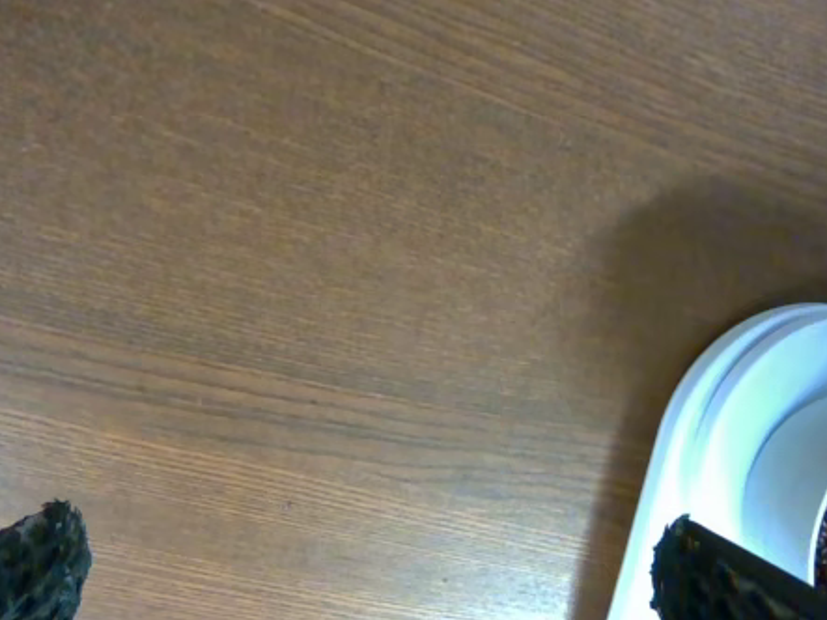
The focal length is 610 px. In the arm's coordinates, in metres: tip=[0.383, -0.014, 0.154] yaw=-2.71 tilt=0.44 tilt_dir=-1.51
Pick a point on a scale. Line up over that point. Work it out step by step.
Scale: at (805, 352)
Spot straight below the gripper: (314, 395)
Error right in the picture ≈ 0.204 m
Error up in the picture ≈ 0.020 m
Picture right, in the arm's axes = (cos(yaw), sin(yaw)) = (cos(-2.71), sin(-2.71)) = (-0.908, -0.418)
Picture up, in the arm's axes = (-sin(yaw), cos(yaw)) = (0.418, -0.908)
Move = error right · picture right + error up · picture up = 0.204 · (-0.908, -0.418) + 0.020 · (0.418, -0.908) = (-0.177, -0.103) m
New position = tip + move = (0.383, -0.014) + (-0.177, -0.103) = (0.206, -0.117) m
Length of the move = √((-0.177)² + (-0.103)²) = 0.205 m
Lined up before moving (within 0.02 m)? 0.205 ≥ 0.02, so no
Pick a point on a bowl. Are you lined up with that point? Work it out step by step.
Bowl: at (814, 443)
Spot straight below the gripper: (314, 395)
Error right in the picture ≈ 0.187 m
Error up in the picture ≈ -0.014 m
Picture right, in the arm's axes = (cos(yaw), sin(yaw)) = (cos(-2.71), sin(-2.71)) = (-0.908, -0.418)
Picture up, in the arm's axes = (-sin(yaw), cos(yaw)) = (0.418, -0.908)
Move = error right · picture right + error up · picture up = 0.187 · (-0.908, -0.418) + (-0.014) · (0.418, -0.908) = (-0.176, -0.065) m
New position = tip + move = (0.383, -0.014) + (-0.176, -0.065) = (0.207, -0.079) m
Length of the move = √((-0.176)² + (-0.065)²) = 0.188 m
Lined up (within 0.02 m)? 0.188 ≥ 0.02, so no
